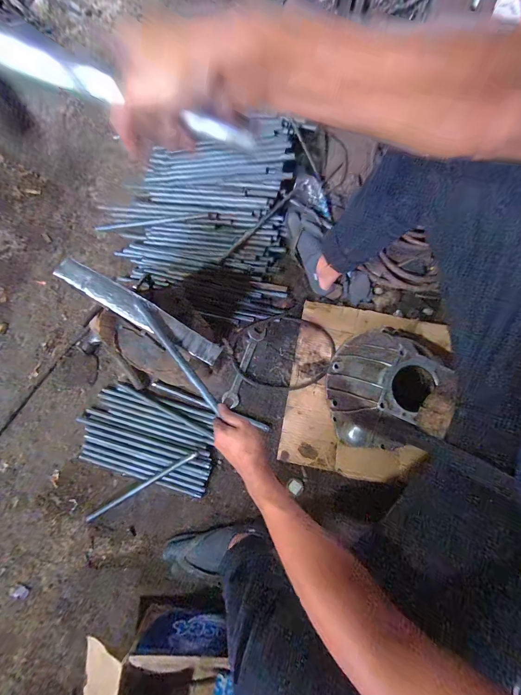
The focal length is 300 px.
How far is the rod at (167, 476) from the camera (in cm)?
78.4
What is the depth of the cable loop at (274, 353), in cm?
84.7
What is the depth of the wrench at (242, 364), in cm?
85.0
